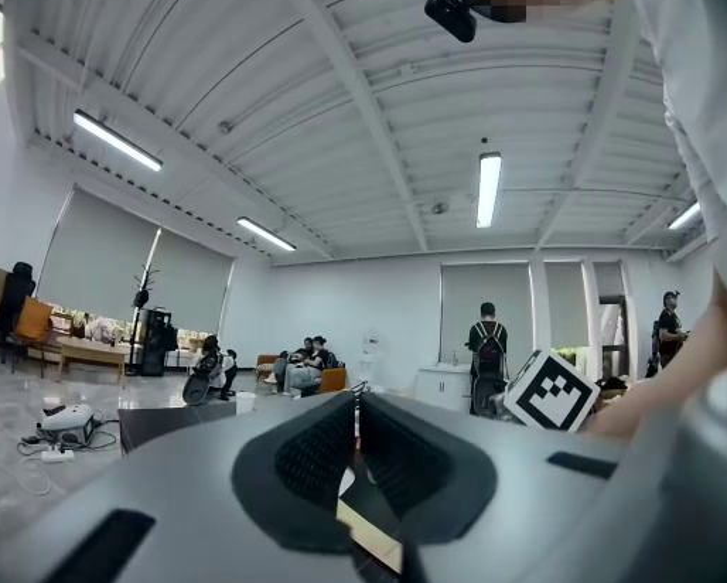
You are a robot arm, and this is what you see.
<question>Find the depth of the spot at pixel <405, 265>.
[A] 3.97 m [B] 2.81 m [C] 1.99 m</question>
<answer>[A]</answer>
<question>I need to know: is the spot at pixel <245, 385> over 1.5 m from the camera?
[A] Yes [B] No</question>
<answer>[A]</answer>
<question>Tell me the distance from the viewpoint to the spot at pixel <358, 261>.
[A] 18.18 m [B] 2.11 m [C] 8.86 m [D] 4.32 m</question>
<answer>[D]</answer>
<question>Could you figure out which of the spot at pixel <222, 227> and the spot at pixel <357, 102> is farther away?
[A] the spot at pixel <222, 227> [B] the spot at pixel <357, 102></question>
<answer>[A]</answer>
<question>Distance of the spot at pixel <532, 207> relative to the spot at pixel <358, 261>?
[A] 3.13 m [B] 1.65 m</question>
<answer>[A]</answer>
